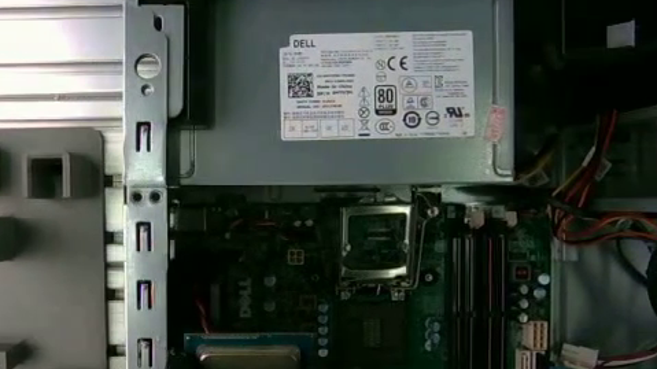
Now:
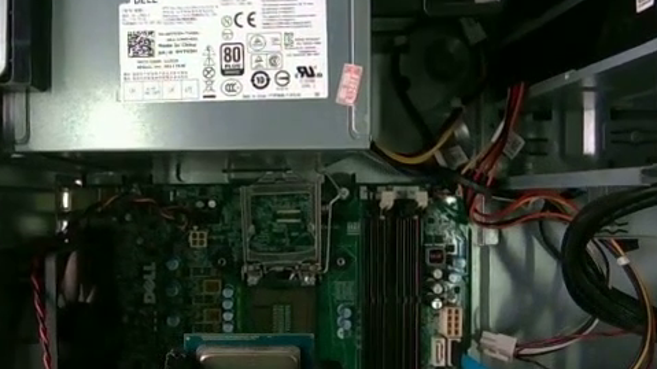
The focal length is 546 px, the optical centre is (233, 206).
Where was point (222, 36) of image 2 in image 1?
[376, 78]
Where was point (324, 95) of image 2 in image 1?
[471, 134]
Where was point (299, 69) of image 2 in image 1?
[448, 109]
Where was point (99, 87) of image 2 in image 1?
[261, 125]
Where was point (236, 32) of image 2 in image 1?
[389, 74]
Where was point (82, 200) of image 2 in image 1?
[192, 221]
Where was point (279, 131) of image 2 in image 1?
[428, 167]
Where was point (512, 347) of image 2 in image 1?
[594, 360]
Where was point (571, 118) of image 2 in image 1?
[648, 141]
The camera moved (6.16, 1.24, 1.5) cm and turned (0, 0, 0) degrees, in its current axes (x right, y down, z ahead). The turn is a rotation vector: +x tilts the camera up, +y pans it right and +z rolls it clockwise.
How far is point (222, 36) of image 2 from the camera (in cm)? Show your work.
Same point in image 1: (376, 78)
Lens distortion: small
With the camera's turn undone = (376, 78) rotated by (0, 0, 0) degrees = (376, 78)
Shift in x = 376 - 222 = 154 px
Pixels from centre = 376 - 233 = 143 px
Depth = (focal length * move right - pixels from centre * move ahead) / shift = (546 * 6.16 - 143 * 1.5) / 154 = (3363.36 - 214.5) / 154 = 3148.86 / 154 = 20.4 cm
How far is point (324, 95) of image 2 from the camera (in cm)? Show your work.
Same point in image 1: (471, 134)
Lens distortion: small
With the camera's turn undone = (471, 134) rotated by (0, 0, 0) degrees = (471, 134)
Shift in x = 471 - 324 = 147 px
Pixels from centre = 471 - 233 = 238 px
Depth = (focal length * move right - pixels from centre * move ahead) / shift = (546 * 6.16 - 238 * 1.5) / 147 = (3363.36 - 357) / 147 = 3006.36 / 147 = 20.5 cm
